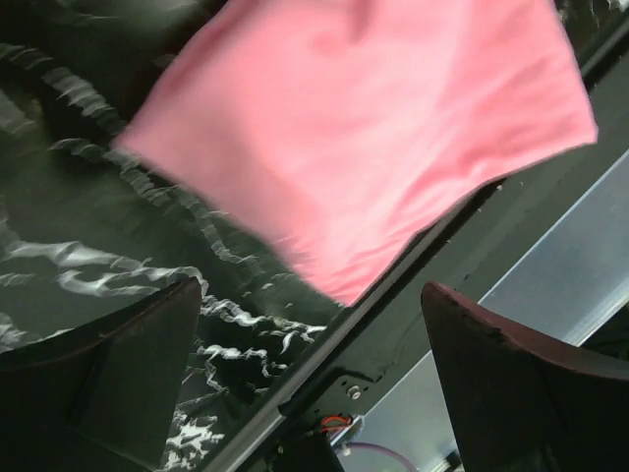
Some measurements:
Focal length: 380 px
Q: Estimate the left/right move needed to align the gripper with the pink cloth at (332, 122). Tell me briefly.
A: For the pink cloth: 0.4 in right.
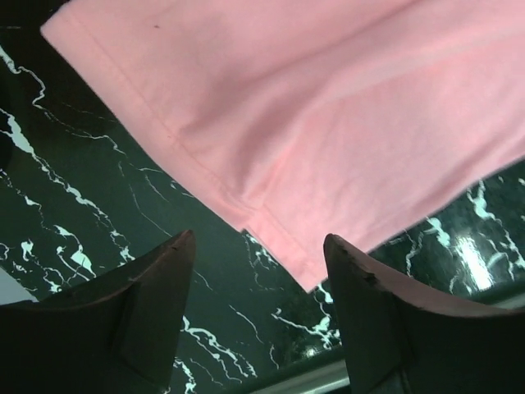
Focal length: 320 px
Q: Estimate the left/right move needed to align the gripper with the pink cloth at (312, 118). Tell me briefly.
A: For the pink cloth: 1.4 in right.
